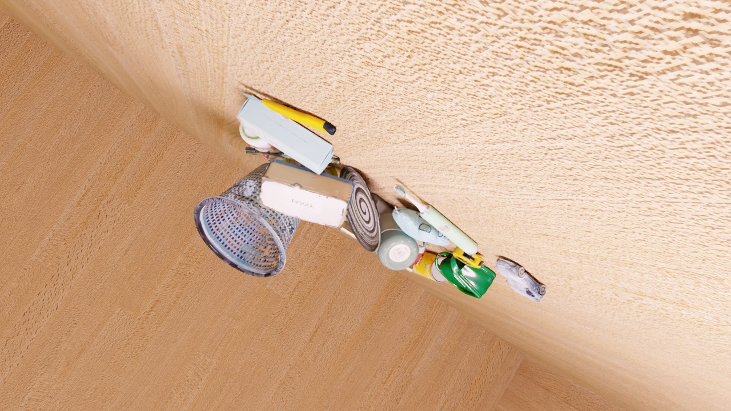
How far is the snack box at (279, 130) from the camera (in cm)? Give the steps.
Endpoints: (241, 107), (329, 163)
True span: about 18.7 cm
Apparent span = sqrt((329 - 241)^2 + (163 - 107)^2) = 104 px
Focal length: about 520 px
Depth = focal length * true span / apparent span = 520 * 18.7 / 104 = 93.5 cm
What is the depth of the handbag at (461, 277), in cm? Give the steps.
Endpoints: (434, 261), (492, 283)
True span: about 13.9 cm
Apparent span = sqrt((492 - 434)^2 + (283 - 261)^2) = 62 px
Depth = focal length * true span / apparent span = 520 * 13.9 / 62 = 116.6 cm
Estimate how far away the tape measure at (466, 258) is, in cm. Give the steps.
Endpoints: (452, 252), (483, 262)
True span: about 6.6 cm
Apparent span = sqrt((483 - 452)^2 + (262 - 252)^2) = 33 px
Depth = focal length * true span / apparent span = 520 * 6.6 / 33 = 104.0 cm
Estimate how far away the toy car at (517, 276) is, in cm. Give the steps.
Endpoints: (497, 259), (542, 297)
True span: about 10.9 cm
Apparent span = sqrt((542 - 497)^2 + (297 - 259)^2) = 59 px
Depth = focal length * true span / apparent span = 520 * 10.9 / 59 = 96.1 cm
